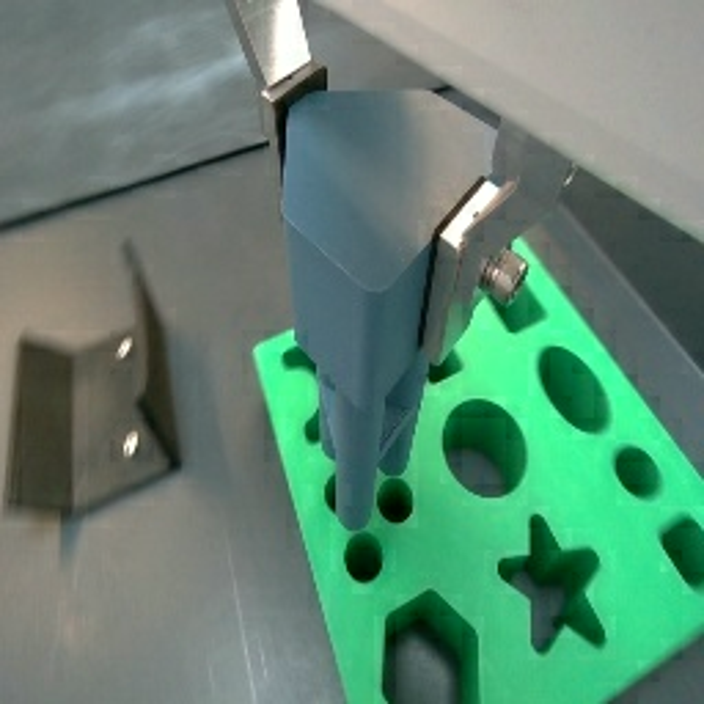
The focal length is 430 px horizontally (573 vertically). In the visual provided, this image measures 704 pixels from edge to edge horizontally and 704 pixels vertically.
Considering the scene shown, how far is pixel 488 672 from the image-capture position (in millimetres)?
214

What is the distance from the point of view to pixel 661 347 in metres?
0.36

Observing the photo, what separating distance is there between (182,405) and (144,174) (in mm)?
259

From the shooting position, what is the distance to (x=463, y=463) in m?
0.32

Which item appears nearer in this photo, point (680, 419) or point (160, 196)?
point (680, 419)

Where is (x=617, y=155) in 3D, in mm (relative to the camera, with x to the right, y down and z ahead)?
(43, -23, 67)

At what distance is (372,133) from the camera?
133mm

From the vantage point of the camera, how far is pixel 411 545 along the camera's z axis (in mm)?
245

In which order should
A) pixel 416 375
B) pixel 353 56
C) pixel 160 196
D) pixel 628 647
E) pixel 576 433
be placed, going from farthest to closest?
pixel 353 56 → pixel 160 196 → pixel 576 433 → pixel 628 647 → pixel 416 375

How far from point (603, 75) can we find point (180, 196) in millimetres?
489

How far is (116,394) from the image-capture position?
35.5 centimetres

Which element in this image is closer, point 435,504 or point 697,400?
point 435,504

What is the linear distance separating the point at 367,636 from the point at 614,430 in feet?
0.61

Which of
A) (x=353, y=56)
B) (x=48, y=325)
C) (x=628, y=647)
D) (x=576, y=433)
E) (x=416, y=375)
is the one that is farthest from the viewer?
(x=353, y=56)

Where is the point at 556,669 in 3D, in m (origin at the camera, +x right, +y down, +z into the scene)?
(0.107, 0.120, 0.213)

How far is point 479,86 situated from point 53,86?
55.6 centimetres

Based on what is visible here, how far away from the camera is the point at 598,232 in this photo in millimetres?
429

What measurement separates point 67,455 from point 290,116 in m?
0.29

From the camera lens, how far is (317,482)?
26.6cm

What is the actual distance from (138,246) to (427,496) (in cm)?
36.0

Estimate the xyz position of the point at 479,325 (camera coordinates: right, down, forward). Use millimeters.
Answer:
(101, -14, 319)

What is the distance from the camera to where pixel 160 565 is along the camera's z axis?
0.29m
